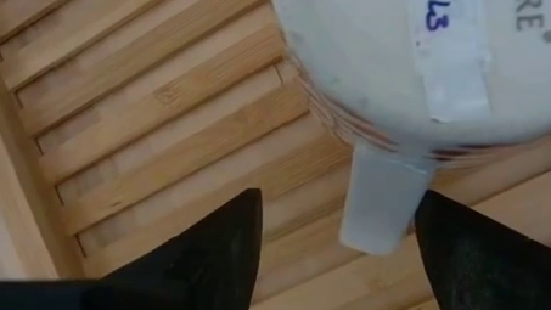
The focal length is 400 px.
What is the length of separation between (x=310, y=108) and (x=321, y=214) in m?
0.047

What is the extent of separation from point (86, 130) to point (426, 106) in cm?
18.0

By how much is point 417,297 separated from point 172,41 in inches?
6.32

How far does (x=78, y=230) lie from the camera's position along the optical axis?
203 mm

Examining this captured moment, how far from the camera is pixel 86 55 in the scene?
0.202 m

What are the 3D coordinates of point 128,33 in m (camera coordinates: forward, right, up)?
(0.197, -0.072, 0.060)

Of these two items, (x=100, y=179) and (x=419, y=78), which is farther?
(x=100, y=179)

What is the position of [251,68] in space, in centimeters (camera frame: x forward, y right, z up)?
(18.2, -1.1, 4.0)

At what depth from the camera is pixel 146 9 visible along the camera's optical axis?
0.195 metres

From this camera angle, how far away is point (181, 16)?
0.622 ft

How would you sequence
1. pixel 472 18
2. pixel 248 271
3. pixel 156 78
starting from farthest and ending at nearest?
1. pixel 156 78
2. pixel 248 271
3. pixel 472 18

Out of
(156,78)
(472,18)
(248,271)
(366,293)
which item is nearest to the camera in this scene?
(472,18)

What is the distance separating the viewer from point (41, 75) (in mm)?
208

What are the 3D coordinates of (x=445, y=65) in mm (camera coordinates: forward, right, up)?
(65, 29, 15)

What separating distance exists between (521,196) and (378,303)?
7.5 centimetres

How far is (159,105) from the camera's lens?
193 millimetres

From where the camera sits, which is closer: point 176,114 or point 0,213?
point 176,114

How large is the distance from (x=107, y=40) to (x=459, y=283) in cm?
18.9

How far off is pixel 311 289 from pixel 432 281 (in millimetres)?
89

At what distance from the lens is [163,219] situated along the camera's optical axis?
0.635ft

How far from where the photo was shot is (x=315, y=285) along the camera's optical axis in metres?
0.175

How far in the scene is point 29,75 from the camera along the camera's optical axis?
208 mm

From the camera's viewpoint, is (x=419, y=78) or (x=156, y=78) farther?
(x=156, y=78)
